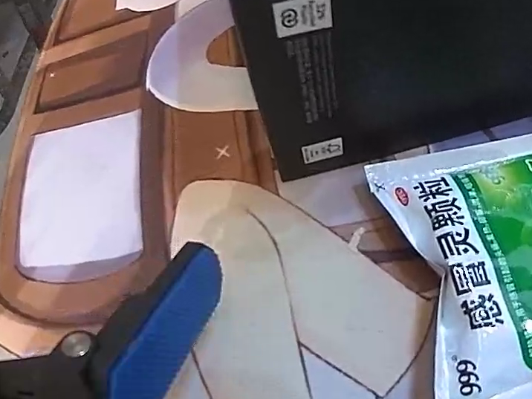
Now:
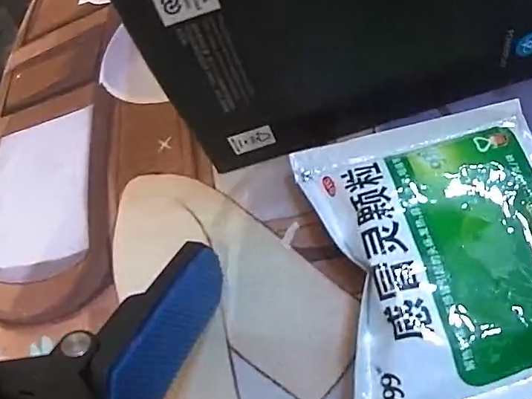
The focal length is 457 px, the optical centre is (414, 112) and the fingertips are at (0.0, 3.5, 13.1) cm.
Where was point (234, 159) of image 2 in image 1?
[302, 168]
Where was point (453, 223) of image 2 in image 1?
[514, 231]
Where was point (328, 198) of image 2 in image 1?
[400, 207]
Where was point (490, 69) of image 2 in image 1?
[531, 98]
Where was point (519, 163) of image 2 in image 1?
out of view
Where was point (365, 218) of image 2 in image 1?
[440, 224]
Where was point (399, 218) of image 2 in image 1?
[469, 225]
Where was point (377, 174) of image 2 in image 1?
[446, 187]
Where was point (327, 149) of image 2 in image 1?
[397, 163]
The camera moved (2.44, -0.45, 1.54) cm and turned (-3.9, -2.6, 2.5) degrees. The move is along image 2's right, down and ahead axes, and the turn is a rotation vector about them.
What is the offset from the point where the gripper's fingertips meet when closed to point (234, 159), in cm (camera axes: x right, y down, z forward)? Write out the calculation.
Same point in image 1: (302, 168)
Lens distortion: too large to triangulate
Estimated depth ≈ 12.7 cm
Right of the camera ≈ -5.3 cm
Down from the camera ≈ 1.4 cm
Offset = (right, down, depth) − fingertips = (-5.3, 1.4, 12.7) − (0.0, 3.5, 13.1) = (-5.3, -2.1, -0.4) cm
Between the fingers? no
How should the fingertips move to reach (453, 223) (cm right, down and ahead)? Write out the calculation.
Same point in image 1: (514, 231)
Lens distortion: small
With the camera's turn undone = (514, 231) rotated by (3.9, 2.6, -2.5) degrees = (539, 195)
Disparity in x = 539 − 453 = 86 px
Pixels from centre = 539 − 414 = 125 px
Depth = (focal length × move right − pixels from centre × move ahead) / disparity = (457 × 2.44 − 125 × 1.54) / 86 = (1115.08 − 192.5) / 86 = 922.58 / 86 = 10.7 cm
Right of the camera = (x − centre x) × depth / focal length = (453 − 414) × 10.7 / 457 = 0.9 cm
Down from the camera = (y − centre y) × depth / focal length = (223 − 112) × 10.7 / 457 = 2.6 cm
Offset = (right, down, depth) − fingertips = (0.9, 2.6, 10.7) − (0.0, 3.5, 13.1) = (0.9, -0.9, -2.4) cm
Between the fingers? maybe
